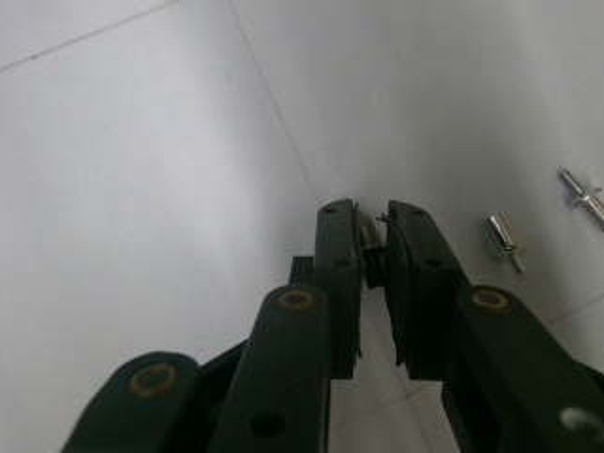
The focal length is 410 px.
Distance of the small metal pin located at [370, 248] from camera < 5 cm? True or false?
false
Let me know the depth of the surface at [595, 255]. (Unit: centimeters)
approximately 10.8 cm
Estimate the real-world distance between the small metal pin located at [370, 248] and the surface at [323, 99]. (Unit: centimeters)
approximately 4.4 cm
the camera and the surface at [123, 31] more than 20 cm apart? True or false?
false
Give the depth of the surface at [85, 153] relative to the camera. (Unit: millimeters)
approximately 111 mm
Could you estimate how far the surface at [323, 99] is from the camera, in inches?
approximately 4.3 in
